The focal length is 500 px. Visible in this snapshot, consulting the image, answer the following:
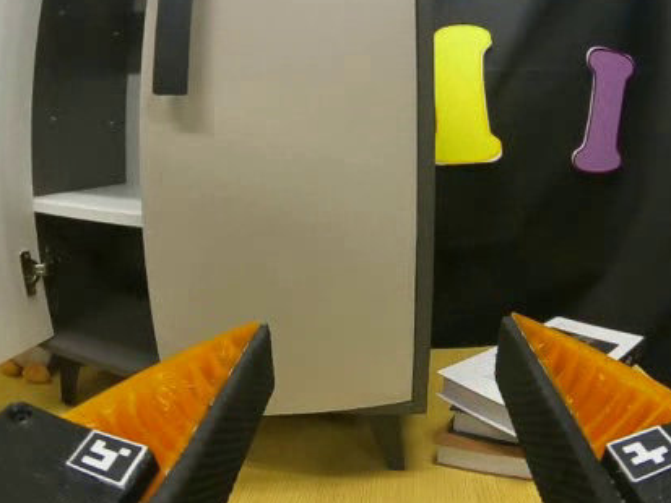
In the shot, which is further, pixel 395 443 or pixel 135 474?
pixel 395 443

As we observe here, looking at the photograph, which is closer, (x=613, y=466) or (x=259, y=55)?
(x=613, y=466)

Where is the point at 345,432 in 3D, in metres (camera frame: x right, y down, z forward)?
(0.007, 0.258, 0.566)

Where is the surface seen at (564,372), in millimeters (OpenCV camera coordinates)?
(60, 40, 119)

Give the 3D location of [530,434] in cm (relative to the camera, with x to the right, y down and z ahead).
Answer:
(5.0, 5.9, 11.6)

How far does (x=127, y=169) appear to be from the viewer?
844 mm

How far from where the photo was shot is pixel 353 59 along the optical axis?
0.363 meters

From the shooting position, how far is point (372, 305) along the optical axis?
0.418 metres

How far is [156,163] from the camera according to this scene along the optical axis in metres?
0.371

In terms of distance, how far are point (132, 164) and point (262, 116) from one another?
57.6 cm

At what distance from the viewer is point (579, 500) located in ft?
0.250

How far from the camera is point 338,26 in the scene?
13.99 inches

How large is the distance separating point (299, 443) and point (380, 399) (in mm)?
169

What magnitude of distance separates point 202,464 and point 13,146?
2.109 ft

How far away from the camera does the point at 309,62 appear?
36.2 cm

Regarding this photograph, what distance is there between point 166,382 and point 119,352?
1.767 feet

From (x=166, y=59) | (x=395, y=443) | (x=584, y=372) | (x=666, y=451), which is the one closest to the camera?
(x=666, y=451)

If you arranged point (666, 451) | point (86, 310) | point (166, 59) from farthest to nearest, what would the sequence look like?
point (86, 310) → point (166, 59) → point (666, 451)

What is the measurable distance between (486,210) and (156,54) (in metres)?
0.695

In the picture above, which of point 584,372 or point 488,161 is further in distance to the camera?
point 488,161

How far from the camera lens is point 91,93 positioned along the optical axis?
694mm

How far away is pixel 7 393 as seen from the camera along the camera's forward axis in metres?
0.574

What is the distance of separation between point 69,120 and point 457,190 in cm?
68.3
